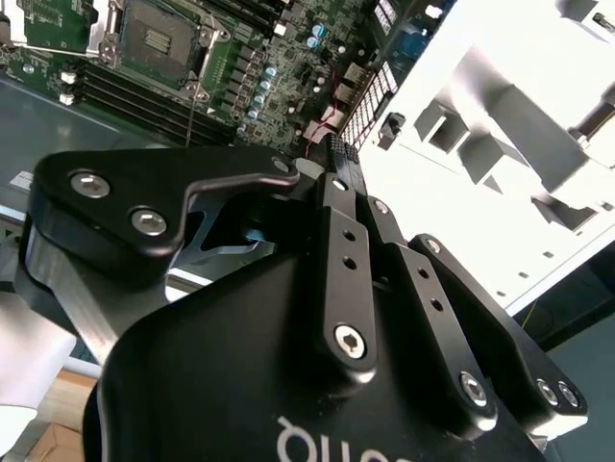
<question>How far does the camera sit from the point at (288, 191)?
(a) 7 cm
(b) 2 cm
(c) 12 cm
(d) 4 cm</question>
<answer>(c) 12 cm</answer>
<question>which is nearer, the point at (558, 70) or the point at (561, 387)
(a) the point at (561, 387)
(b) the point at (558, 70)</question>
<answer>(a) the point at (561, 387)</answer>
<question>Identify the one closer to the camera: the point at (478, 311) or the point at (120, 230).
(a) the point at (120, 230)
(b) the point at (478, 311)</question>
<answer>(a) the point at (120, 230)</answer>
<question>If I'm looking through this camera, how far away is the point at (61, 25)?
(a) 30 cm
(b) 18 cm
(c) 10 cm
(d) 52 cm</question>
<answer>(a) 30 cm</answer>
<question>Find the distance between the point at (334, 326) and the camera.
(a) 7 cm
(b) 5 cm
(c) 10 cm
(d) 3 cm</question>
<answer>(a) 7 cm</answer>
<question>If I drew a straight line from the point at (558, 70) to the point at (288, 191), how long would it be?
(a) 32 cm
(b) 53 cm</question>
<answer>(a) 32 cm</answer>
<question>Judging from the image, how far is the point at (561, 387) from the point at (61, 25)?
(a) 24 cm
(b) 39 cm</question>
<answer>(b) 39 cm</answer>
